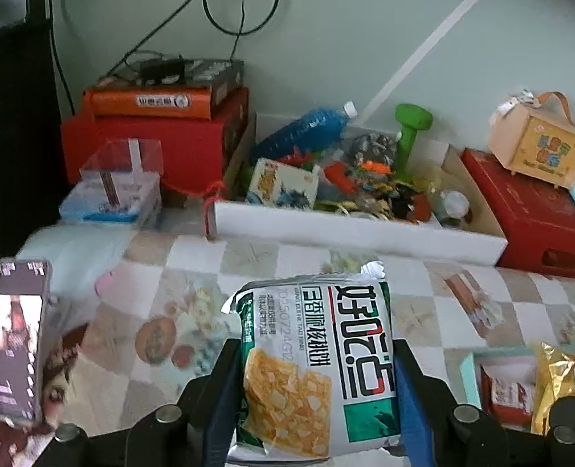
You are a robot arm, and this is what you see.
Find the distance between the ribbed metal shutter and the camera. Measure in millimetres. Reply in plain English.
I can't see the ribbed metal shutter here.
The green-and-white snack bag — depth, in millimetres? Reply in plain English.
It's roughly 95 mm from the lens.
